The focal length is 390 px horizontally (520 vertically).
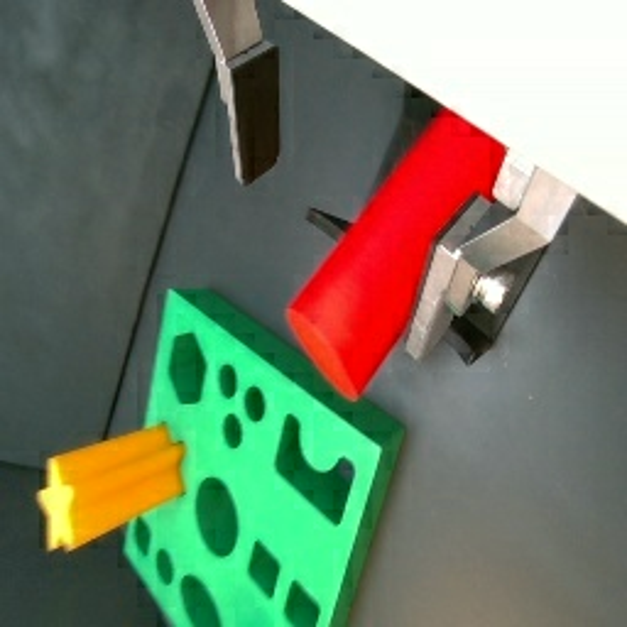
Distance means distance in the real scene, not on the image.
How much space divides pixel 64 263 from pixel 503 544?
1.529 ft

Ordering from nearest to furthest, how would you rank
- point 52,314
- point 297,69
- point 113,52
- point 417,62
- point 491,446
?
point 417,62, point 491,446, point 297,69, point 113,52, point 52,314

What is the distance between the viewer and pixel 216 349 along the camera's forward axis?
32.9 centimetres

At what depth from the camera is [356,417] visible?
0.907 ft

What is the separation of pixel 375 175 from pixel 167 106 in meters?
0.23

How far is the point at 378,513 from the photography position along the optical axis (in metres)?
0.30

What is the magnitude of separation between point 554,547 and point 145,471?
0.31 meters

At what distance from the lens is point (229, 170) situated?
0.38 m

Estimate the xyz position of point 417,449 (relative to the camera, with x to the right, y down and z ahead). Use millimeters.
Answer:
(84, 75, 287)

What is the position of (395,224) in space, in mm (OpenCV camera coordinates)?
(44, -34, 189)

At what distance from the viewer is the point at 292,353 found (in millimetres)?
334

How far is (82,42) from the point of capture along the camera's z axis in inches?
14.11

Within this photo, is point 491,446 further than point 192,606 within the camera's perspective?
No

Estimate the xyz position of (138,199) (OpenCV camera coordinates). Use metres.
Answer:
(-0.183, -0.095, 0.417)

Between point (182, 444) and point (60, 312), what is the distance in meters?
0.21

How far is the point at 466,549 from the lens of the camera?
0.882ft

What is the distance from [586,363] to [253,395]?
234mm

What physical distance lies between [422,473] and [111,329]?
1.235ft

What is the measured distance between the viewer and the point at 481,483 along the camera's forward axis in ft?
0.86

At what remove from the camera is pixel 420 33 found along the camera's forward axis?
7.1cm

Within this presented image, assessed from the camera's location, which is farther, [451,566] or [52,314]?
[52,314]

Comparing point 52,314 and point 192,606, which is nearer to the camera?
point 192,606

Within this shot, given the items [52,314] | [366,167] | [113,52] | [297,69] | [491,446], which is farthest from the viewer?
[52,314]
